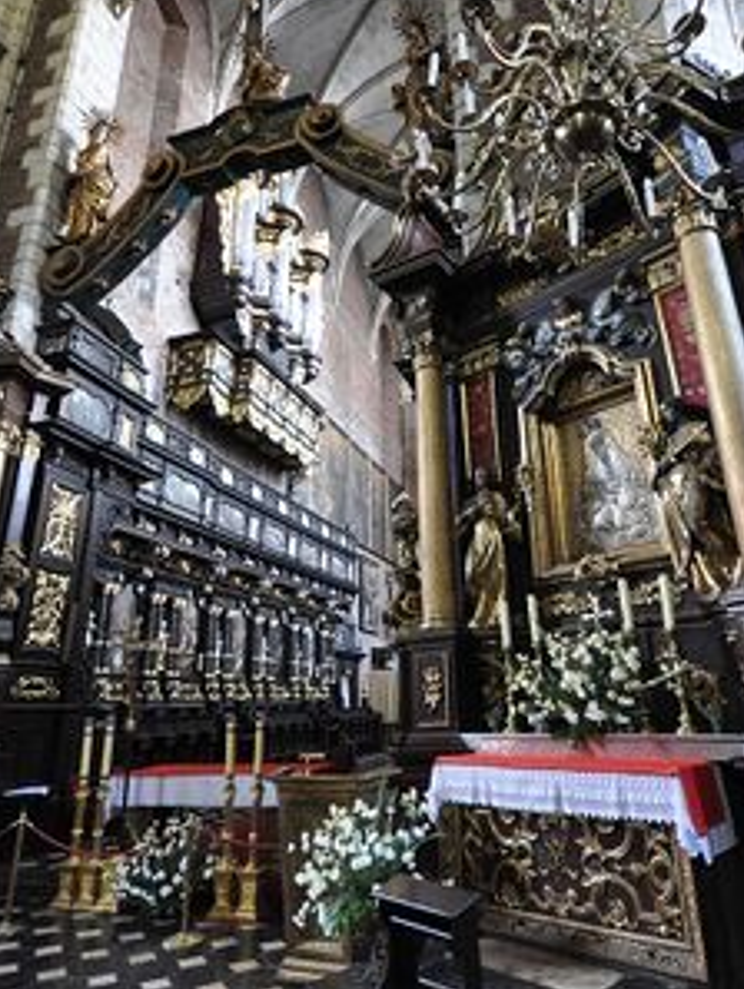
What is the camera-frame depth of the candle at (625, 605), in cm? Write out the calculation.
Edge pixels: (622, 576), (628, 634)
Physical size across the line of sight ≈ 31.5 cm
Apparent size = √((628 − 622)² + (634 − 576)²) = 58 px
Focal length ≈ 720 px
Depth = focal length × physical size / apparent size = 720 × 31.5 / 58 = 391.0 cm
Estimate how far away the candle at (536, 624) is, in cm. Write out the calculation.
Edge pixels: (530, 593), (537, 648)
Physical size across the line of sight ≈ 33.7 cm
Apparent size = √((537 − 530)² + (648 − 593)²) = 55 px
Depth = focal length × physical size / apparent size = 720 × 33.7 / 55 = 441.2 cm
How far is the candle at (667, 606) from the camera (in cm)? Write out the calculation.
Edge pixels: (663, 572), (670, 633)
Physical size across the line of sight ≈ 31.9 cm
Apparent size = √((670 − 663)² + (633 − 572)²) = 61 px
Depth = focal length × physical size / apparent size = 720 × 31.9 / 61 = 376.5 cm
